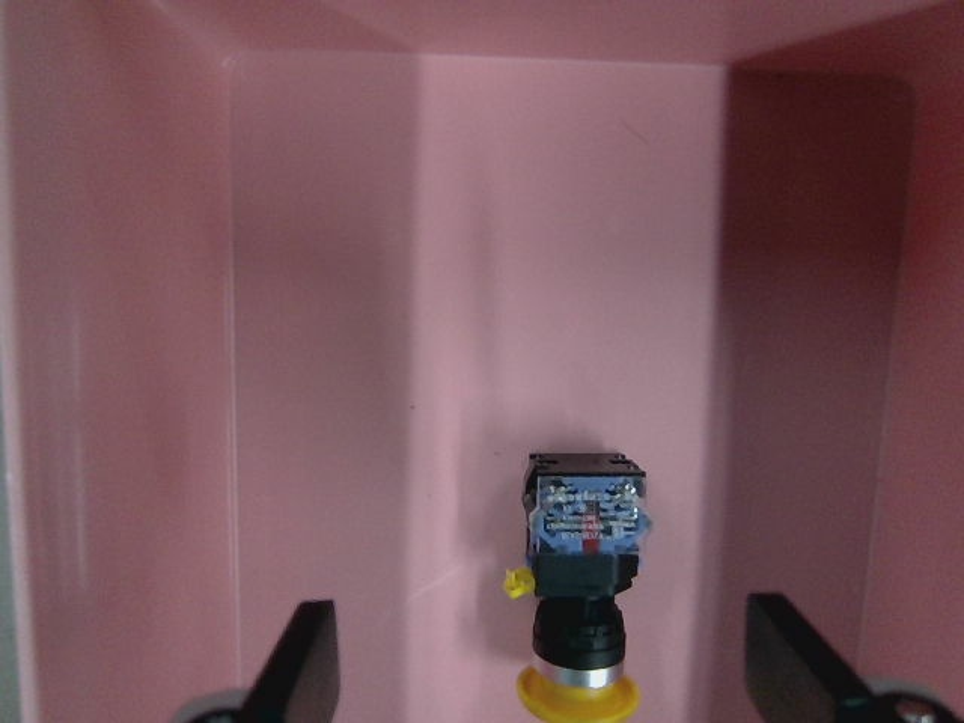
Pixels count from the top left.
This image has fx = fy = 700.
Is the gripper going to be short of the button at pixel (586, 580) even after moving 5 cm in the direction it points? Yes or no?
Answer:
No.
lateral offset of the button at pixel (586, 580) from the gripper fingers?
Answer:
Right: 1.6 cm.
